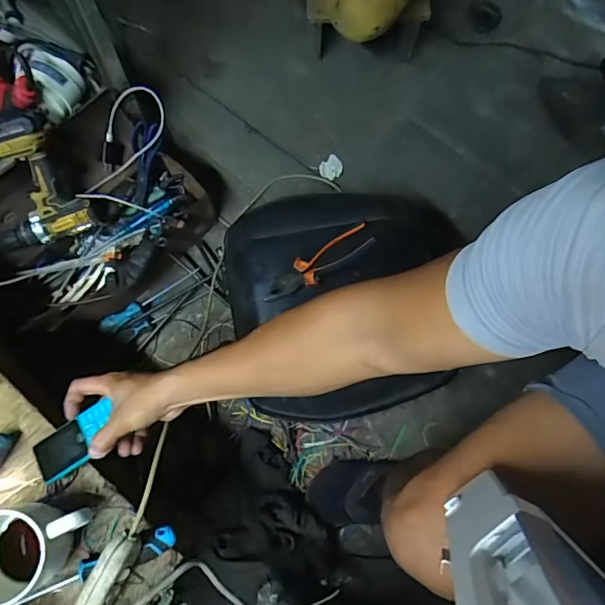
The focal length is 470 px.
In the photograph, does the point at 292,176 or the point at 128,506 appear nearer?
the point at 128,506

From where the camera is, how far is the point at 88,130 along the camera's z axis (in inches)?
35.42

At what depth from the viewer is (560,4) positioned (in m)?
1.237

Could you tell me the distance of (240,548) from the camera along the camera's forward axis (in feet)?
2.600

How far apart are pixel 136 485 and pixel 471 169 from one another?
39.28 inches

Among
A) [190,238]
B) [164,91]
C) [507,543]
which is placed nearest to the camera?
[507,543]

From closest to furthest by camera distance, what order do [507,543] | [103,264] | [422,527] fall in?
[507,543]
[422,527]
[103,264]

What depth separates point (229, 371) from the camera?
1.632 feet

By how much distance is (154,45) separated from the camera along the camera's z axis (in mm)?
1246

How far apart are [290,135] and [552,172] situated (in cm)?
64.7

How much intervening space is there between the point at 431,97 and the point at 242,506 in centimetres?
103.0

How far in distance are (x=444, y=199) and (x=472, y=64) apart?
16.26 inches

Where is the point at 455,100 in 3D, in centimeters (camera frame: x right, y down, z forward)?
(38.6, -50.8, 119.2)

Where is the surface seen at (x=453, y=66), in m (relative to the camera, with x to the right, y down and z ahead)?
(0.392, -0.611, 1.225)

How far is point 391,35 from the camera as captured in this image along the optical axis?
113.4cm

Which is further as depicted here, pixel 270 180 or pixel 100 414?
pixel 270 180

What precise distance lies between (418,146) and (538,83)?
38.4 cm

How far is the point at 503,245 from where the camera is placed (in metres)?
0.292

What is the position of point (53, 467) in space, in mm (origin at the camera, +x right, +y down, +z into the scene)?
(-296, 197, 563)

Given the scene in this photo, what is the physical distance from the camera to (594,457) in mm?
413

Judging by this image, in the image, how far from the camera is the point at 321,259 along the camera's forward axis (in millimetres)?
705

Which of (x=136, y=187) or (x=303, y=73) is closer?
(x=136, y=187)

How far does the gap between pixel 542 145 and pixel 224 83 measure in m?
0.809
